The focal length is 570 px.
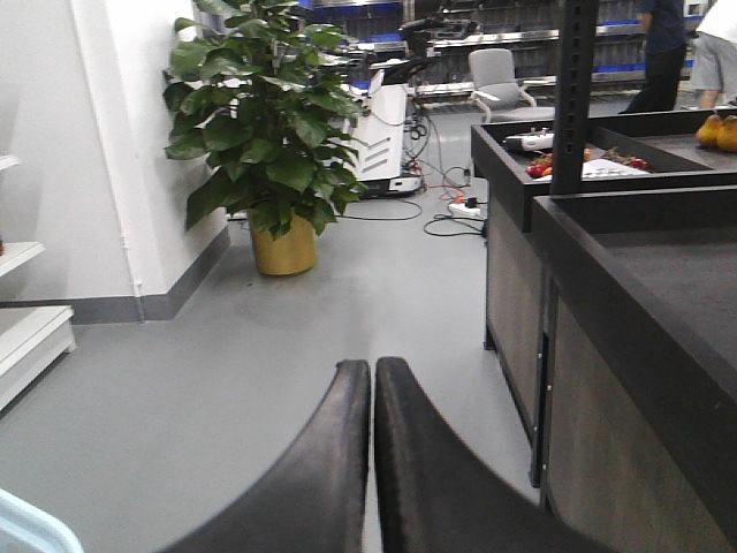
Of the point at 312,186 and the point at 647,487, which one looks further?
the point at 312,186

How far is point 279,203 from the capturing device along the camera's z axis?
8.135ft

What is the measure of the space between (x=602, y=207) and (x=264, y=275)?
6.405ft

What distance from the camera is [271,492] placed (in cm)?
7.1

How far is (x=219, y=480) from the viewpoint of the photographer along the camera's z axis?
1.465 meters

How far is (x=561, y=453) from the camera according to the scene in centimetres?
109.9

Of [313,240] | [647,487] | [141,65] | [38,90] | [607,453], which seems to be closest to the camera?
[647,487]

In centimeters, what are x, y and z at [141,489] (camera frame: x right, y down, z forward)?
(-57.4, 59.0, 145.8)

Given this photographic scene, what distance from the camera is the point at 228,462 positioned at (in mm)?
1527

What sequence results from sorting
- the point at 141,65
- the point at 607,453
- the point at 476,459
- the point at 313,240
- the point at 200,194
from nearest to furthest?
the point at 476,459
the point at 607,453
the point at 141,65
the point at 200,194
the point at 313,240

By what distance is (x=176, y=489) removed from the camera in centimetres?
144.9

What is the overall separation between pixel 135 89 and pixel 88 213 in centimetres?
51.2

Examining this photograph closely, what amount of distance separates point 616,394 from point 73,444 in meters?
1.494

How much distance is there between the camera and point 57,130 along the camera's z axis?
2.097m

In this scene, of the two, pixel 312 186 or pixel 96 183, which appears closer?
pixel 96 183

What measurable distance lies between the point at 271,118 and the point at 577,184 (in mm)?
1637

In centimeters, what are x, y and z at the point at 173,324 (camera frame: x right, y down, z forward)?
(-78.3, 27.1, 231.2)

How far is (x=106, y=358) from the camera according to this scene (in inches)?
82.23

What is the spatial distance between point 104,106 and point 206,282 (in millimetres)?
938

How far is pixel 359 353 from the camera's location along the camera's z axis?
6.584 ft

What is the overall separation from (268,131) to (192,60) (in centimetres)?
39.5

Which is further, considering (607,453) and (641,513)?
(607,453)

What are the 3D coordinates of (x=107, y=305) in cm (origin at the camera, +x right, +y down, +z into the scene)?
(-106.6, 20.0, 235.6)
